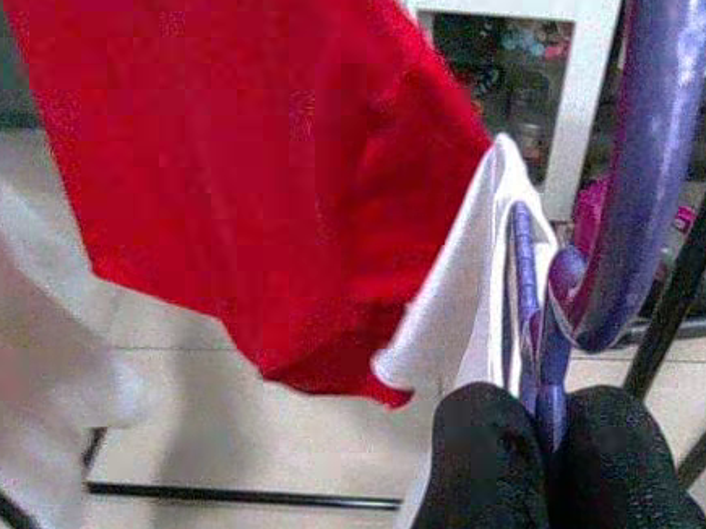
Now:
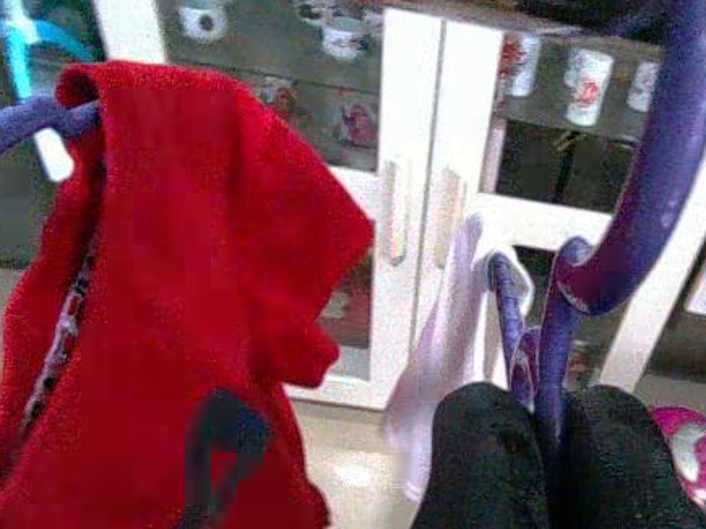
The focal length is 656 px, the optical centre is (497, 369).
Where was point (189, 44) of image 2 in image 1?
out of view
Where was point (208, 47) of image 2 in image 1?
out of view
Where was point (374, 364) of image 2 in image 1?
hidden
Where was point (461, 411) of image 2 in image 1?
on the gripper
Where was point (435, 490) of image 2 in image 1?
on the gripper
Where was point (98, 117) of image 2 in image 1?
out of view
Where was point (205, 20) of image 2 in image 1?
out of view
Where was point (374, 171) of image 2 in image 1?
out of view
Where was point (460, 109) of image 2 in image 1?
out of view
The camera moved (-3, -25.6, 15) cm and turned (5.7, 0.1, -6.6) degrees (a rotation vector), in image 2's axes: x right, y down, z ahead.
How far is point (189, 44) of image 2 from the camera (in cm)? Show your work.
In image 1: out of view, so can't triangulate
Depth by eye ≈ 76.3 cm
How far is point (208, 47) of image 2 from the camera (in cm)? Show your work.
In image 1: out of view, so can't triangulate
Depth by eye ≈ 78.1 cm
